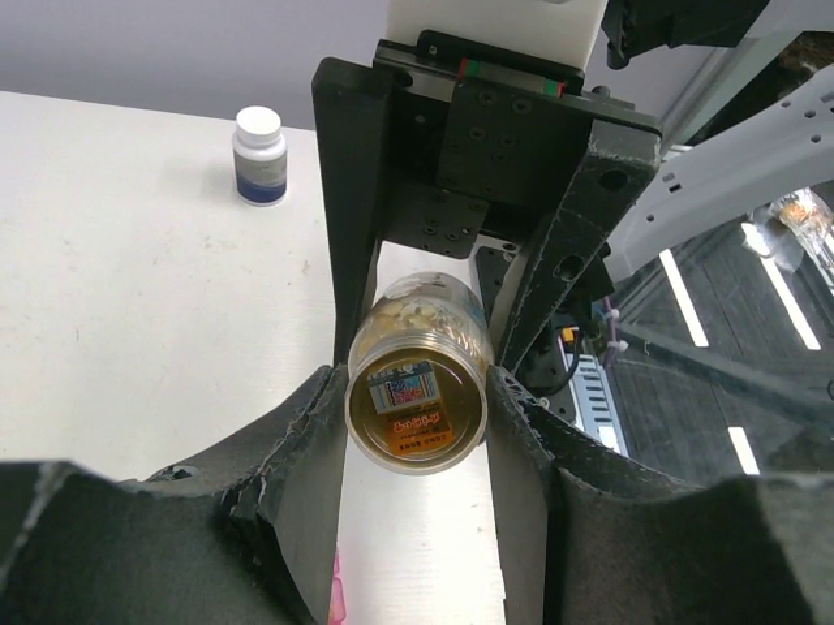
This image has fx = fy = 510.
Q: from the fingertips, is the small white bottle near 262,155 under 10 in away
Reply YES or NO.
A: NO
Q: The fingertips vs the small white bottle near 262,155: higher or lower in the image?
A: lower
